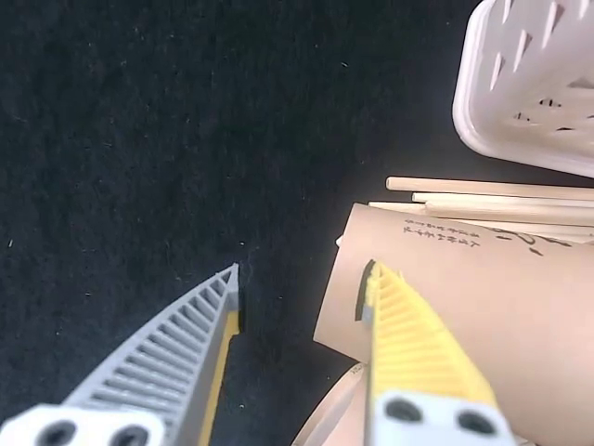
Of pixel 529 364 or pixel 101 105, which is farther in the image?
pixel 101 105

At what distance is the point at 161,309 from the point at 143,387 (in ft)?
0.343

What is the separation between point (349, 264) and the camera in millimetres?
142

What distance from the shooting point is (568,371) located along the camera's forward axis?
11.0 cm

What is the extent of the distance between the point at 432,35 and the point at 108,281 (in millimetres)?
178

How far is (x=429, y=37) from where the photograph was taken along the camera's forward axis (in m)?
0.187

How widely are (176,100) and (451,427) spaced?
0.161 meters

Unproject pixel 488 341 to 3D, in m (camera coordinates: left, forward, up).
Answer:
(-0.057, 0.119, -0.035)

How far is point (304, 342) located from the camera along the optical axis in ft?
0.606

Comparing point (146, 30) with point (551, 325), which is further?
point (146, 30)

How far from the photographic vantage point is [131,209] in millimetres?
184

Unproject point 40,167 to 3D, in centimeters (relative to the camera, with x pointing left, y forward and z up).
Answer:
(10.7, 18.4, 2.1)

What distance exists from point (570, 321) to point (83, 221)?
181mm

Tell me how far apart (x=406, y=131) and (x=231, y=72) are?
0.264 ft

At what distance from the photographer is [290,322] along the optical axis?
18.5 centimetres

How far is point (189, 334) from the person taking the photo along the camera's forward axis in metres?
0.102

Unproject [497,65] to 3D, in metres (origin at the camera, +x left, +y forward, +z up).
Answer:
(-0.080, 0.160, 0.057)

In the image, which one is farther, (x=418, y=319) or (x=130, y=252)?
(x=130, y=252)

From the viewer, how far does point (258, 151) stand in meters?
0.185

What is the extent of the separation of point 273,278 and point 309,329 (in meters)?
0.027

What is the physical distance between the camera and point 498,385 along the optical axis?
11.6cm
